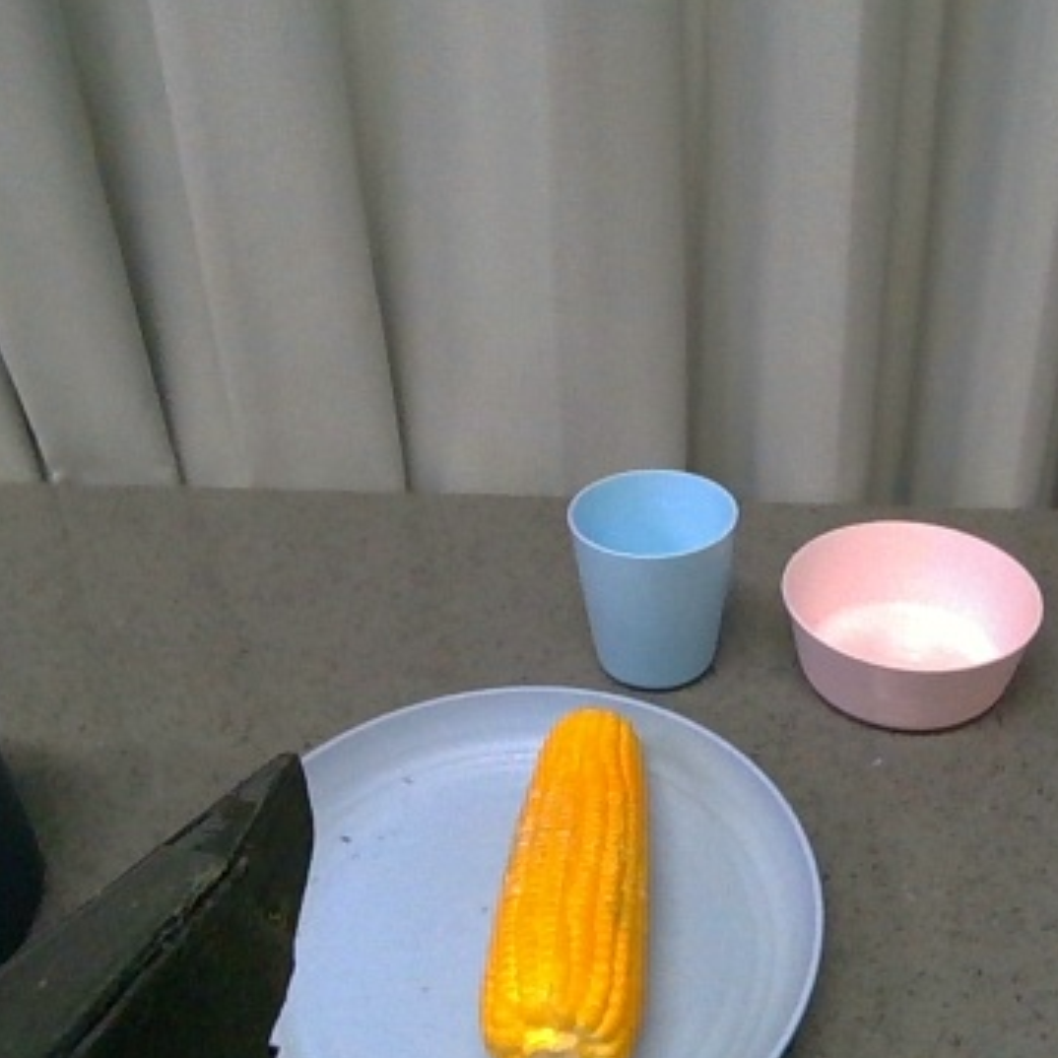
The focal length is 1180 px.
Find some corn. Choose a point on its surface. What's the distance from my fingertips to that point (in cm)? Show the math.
Where the fingertips would meet: at (767, 783), depth ≈ 10.0 cm
Corn: at (565, 976), depth ≈ 35.8 cm
Forward = object depth − fingertip depth = 35.8 − 10.0 = 25.8 cm
Right of the fingertips ≈ -4.1 cm
Down from the fingertips ≈ 11.7 cm
Straight-line distance = √(forward² + right² + down²) = √(25.8² + (-4.1)² + 11.7²) = 28.6 cm
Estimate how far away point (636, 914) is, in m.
0.39
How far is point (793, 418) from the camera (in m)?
0.69
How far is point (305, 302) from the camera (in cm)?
65.1
